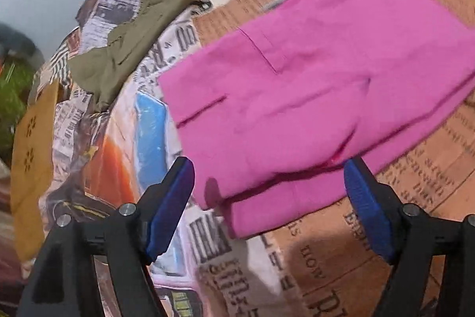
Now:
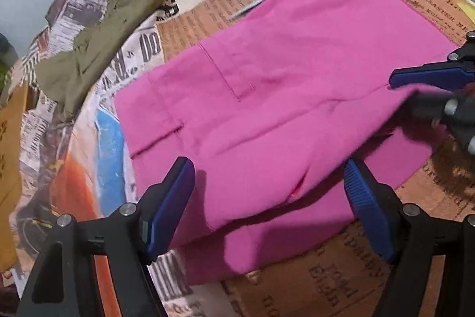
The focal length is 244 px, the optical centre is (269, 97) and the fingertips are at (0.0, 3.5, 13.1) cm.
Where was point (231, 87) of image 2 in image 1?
[270, 63]
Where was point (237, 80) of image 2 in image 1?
[276, 56]
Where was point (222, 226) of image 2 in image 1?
[264, 181]
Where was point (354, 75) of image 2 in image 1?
[378, 52]
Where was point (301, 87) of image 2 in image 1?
[332, 61]
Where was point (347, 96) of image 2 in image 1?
[376, 69]
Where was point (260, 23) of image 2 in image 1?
[291, 12]
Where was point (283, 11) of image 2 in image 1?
[311, 1]
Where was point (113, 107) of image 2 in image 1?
[154, 90]
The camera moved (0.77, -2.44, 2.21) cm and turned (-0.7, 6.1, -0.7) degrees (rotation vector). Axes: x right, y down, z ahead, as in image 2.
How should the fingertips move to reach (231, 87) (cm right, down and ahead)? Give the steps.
Match in image 1: (270, 63)
Lens distortion: small
With the camera's turn undone = (270, 63) rotated by (0.7, -6.1, 0.7) degrees = (244, 60)
Shift in y = 60 − 87 = -27 px
Pixels from centre = 60 − 97 = -37 px
Depth = (focal length × move down − pixels from centre × move ahead) / shift = (244 × (-2.44) − (-37) × 2.21) / (-27) = (-595.36 − (-81.77)) / (-27) = -513.59 / (-27) = 19.0 cm
Right of the camera = (x − centre x) × depth / focal length = (231 − 269) × 19.0 / 244 = -3.0 cm
Down from the camera = (y − centre y) × depth / focal length = (87 − 97) × 19.0 / 244 = -0.8 cm
Offset = (right, down, depth) − fingertips = (-3.0, -0.8, 19.0) − (0.0, 3.5, 13.1) = (-3.0, -4.3, 5.9) cm
Would closing now pinch that exact spot? no
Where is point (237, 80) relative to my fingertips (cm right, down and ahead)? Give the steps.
Match in image 1: (276, 56)
Lens distortion: small
With the camera's turn undone = (276, 56) rotated by (0.7, -6.1, 0.7) degrees = (250, 53)
Shift in y = 53 − 80 = -27 px
Pixels from centre = 53 − 97 = -44 px
Depth = (focal length × move down − pixels from centre × move ahead) / shift = (244 × (-2.44) − (-44) × 2.21) / (-27) = (-595.36 − (-97.24)) / (-27) = -498.12 / (-27) = 18.4 cm
Right of the camera = (x − centre x) × depth / focal length = (237 − 269) × 18.4 / 244 = -2.4 cm
Down from the camera = (y − centre y) × depth / focal length = (80 − 97) × 18.4 / 244 = -1.3 cm
Offset = (right, down, depth) − fingertips = (-2.4, -1.3, 18.4) − (0.0, 3.5, 13.1) = (-2.4, -4.8, 5.3) cm
Would closing now pinch that exact spot? no
